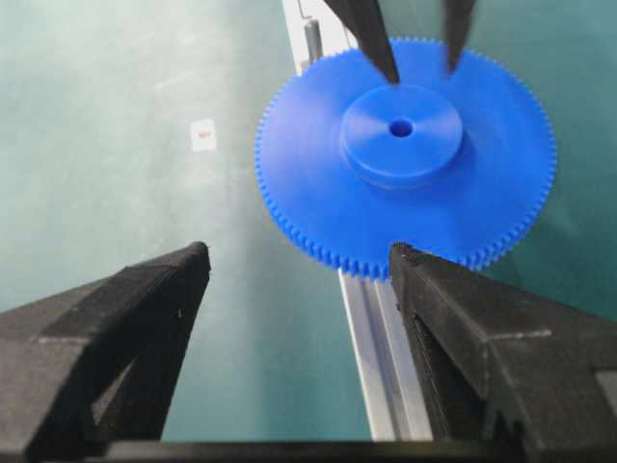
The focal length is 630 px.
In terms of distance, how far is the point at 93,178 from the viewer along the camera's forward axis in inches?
17.23

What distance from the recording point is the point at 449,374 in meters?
0.124

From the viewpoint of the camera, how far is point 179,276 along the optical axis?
13.0 cm

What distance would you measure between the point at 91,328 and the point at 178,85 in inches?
16.10

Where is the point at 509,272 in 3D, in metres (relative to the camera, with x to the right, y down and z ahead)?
(0.113, 0.018, 0.346)

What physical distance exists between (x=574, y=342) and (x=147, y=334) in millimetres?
70

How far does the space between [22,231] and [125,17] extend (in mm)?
226

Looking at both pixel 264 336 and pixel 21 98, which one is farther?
pixel 21 98

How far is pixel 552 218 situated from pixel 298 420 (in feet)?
0.603

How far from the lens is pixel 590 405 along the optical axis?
0.078 metres

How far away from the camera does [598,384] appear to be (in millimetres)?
79

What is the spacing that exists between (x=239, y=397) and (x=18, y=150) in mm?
270

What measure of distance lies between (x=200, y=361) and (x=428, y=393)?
0.781 ft

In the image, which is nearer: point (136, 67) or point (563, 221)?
point (563, 221)

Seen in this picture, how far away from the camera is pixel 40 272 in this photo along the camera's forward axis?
15.70 inches

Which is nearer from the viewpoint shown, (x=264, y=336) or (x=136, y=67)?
(x=264, y=336)

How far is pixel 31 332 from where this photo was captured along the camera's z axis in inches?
3.57

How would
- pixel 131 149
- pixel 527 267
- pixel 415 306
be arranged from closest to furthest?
pixel 415 306
pixel 527 267
pixel 131 149

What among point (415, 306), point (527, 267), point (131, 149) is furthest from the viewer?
point (131, 149)

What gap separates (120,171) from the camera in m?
0.436

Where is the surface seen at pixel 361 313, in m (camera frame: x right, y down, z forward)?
(0.030, 0.039, 0.336)

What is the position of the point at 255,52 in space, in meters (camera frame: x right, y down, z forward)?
(-0.038, -0.146, 0.486)

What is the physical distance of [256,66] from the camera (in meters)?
0.476
